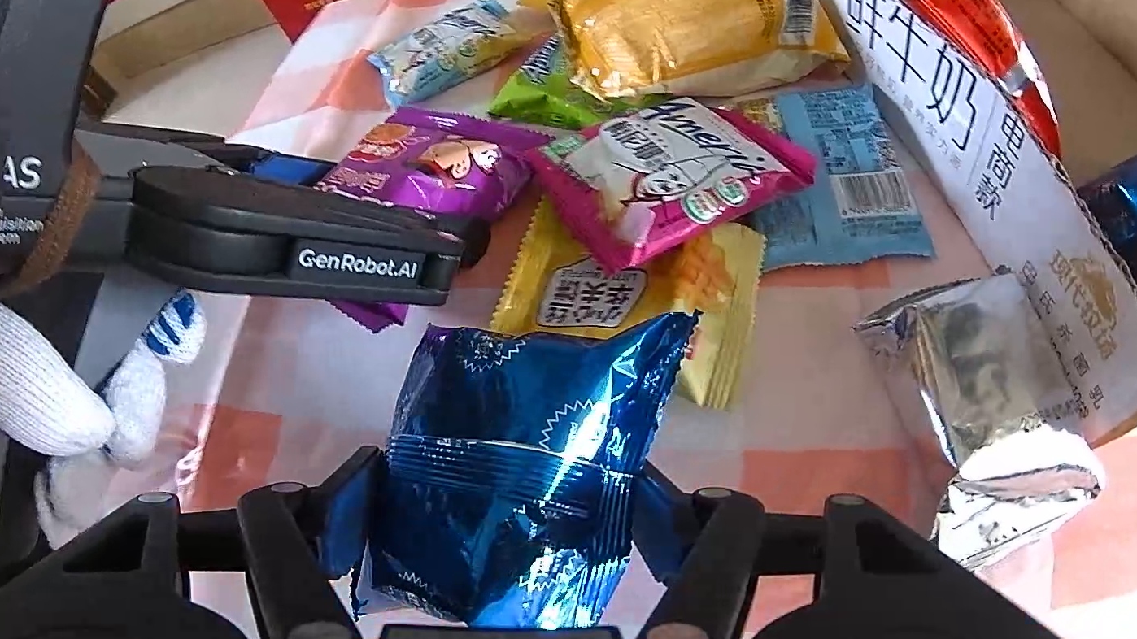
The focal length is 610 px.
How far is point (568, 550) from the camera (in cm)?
10.6
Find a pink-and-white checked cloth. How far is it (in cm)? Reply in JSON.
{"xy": [294, 384], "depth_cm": 23.0}
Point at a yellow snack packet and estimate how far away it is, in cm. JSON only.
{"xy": [555, 289], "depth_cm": 20.2}
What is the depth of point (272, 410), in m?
0.23
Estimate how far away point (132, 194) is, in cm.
11.2
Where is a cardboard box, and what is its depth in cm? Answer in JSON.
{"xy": [1007, 175], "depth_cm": 14.0}
